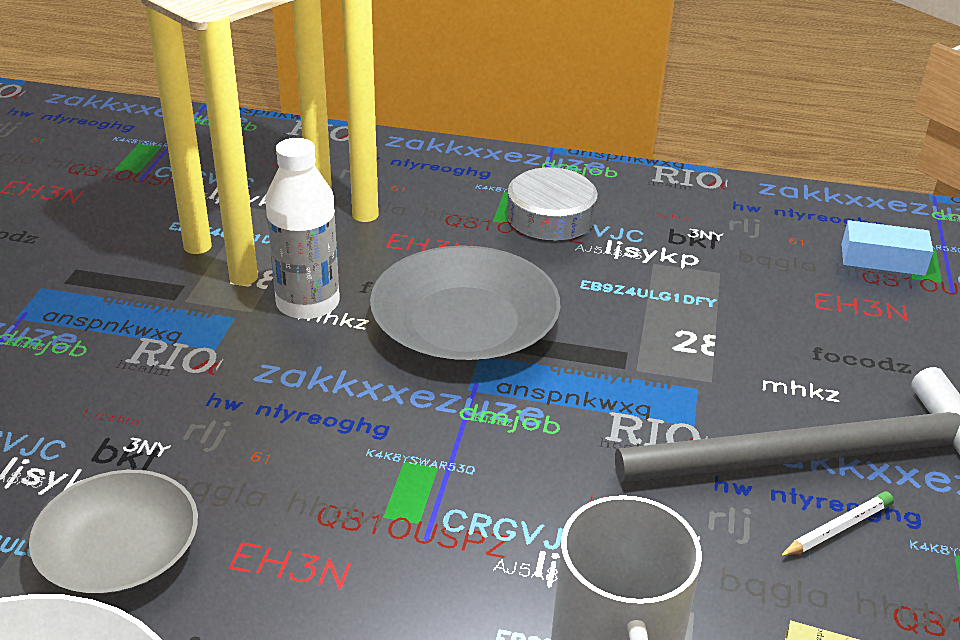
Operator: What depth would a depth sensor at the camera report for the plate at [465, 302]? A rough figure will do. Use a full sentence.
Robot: The camera is separated from the plate at [465, 302] by 39 inches.
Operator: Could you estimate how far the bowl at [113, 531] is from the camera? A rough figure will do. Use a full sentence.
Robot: Measured from the camera, the bowl at [113, 531] is 31 inches away.
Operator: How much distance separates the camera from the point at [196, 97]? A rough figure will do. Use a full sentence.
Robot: The estimated depth of the point at [196, 97] from the camera is 110 inches.
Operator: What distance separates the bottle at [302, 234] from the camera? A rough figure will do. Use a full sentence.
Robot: Seen from the camera, the bottle at [302, 234] lies at a depth of 37 inches.
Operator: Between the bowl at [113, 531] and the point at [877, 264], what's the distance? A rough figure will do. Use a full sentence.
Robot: The bowl at [113, 531] and the point at [877, 264] are 28 inches apart.
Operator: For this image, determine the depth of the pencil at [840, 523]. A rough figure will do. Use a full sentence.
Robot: The pencil at [840, 523] lies at roughly 31 inches from the camera.
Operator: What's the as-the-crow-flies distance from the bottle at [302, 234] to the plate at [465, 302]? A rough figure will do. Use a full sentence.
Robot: The vector from the bottle at [302, 234] to the plate at [465, 302] has a length of 6 inches.
